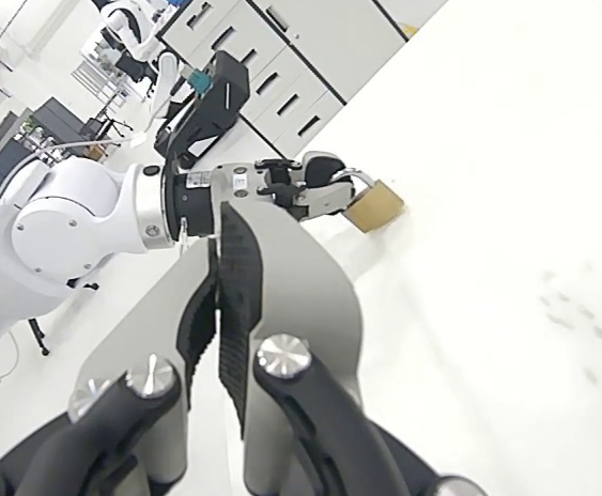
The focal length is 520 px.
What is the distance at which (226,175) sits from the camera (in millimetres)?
439

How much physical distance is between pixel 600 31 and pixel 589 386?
281mm

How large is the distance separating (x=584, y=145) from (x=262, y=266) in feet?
1.072

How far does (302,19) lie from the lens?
1982mm

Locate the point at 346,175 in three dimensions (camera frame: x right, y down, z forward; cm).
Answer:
(4.0, -6.1, 45.6)

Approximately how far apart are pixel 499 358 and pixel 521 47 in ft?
0.976

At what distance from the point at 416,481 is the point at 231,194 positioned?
35.7cm

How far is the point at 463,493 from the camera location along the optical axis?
0.253ft

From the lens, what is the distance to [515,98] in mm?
442

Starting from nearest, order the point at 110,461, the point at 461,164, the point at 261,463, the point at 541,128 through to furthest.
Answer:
the point at 110,461 < the point at 261,463 < the point at 541,128 < the point at 461,164

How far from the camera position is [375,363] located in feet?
1.245

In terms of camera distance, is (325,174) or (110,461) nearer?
(110,461)

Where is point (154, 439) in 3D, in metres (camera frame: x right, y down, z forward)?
(-0.022, 0.031, 0.079)

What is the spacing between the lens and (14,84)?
16.282 feet

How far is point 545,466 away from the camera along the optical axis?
0.853ft

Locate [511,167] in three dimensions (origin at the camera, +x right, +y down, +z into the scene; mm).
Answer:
(148, -57, 398)

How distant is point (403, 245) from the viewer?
0.434 m

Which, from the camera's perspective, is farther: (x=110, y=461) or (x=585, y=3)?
(x=585, y=3)

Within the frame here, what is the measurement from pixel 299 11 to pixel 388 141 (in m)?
1.622

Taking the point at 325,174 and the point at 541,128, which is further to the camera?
the point at 325,174

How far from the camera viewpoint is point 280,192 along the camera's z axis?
16.87 inches

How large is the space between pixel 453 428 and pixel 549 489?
0.060 m

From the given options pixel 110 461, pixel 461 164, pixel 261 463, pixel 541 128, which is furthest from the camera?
pixel 461 164
